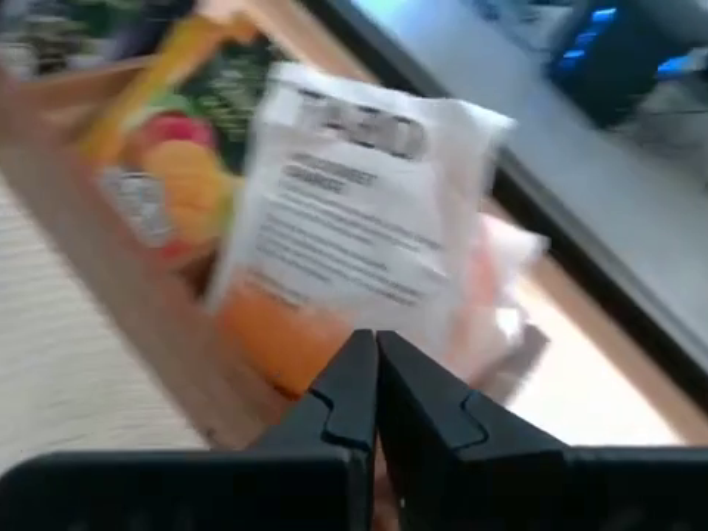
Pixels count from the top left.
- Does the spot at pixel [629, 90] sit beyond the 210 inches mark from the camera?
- No.
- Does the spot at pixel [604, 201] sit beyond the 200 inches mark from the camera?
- No.
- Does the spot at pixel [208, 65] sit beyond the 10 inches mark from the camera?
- No.
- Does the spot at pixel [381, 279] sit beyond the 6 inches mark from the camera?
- No.
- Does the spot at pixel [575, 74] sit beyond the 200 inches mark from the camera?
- No.
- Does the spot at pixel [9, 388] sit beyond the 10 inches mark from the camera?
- No.
